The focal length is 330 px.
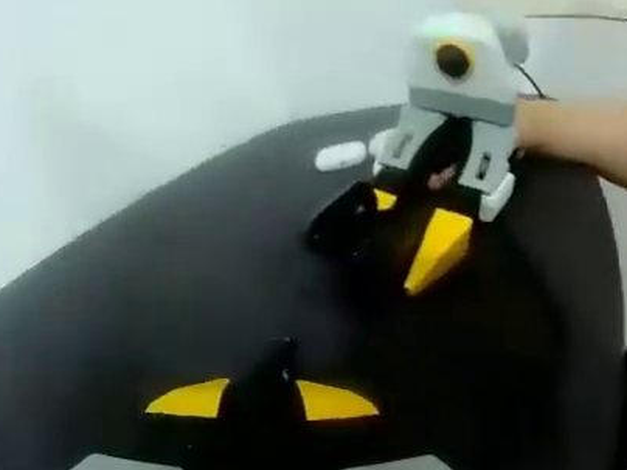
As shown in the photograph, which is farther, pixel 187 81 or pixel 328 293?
pixel 187 81

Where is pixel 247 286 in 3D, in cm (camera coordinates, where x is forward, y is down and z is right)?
(21.0, 3.4, -4.3)

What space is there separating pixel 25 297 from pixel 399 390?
461 millimetres

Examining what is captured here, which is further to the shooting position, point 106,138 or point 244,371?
point 106,138

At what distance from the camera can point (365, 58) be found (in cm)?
64.5

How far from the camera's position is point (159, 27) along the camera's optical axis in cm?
55.2

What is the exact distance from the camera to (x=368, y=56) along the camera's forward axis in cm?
63.9

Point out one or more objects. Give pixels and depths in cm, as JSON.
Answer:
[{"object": "small white capsule-shaped earphone", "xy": [342, 157], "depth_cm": 36.1}]

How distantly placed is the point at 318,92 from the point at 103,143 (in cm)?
50.8

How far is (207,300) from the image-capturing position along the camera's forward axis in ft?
0.68

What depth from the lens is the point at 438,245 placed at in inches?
6.33

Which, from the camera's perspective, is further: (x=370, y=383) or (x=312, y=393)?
(x=370, y=383)

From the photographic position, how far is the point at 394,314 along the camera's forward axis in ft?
0.50

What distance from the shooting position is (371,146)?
0.36 metres

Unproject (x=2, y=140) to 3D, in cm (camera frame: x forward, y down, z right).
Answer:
(36.4, -17.1, -53.8)

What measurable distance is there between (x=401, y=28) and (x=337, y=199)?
1.957 feet

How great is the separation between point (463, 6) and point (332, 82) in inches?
14.30

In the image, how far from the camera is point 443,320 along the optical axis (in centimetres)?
14.0
